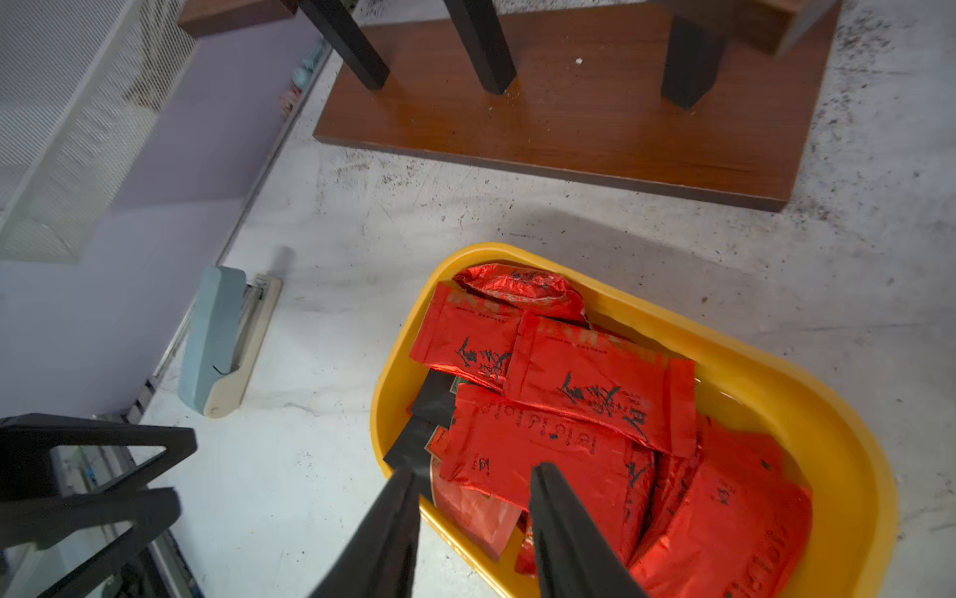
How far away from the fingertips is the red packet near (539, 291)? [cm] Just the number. 12.7
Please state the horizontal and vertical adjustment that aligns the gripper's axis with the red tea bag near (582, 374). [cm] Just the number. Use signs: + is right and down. (+6.4, +4.3)
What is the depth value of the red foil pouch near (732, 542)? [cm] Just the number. 15.9
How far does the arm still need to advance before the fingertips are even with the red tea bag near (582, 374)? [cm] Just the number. 9.6
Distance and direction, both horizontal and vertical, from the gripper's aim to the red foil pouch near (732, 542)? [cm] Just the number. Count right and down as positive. (+12.3, +8.3)
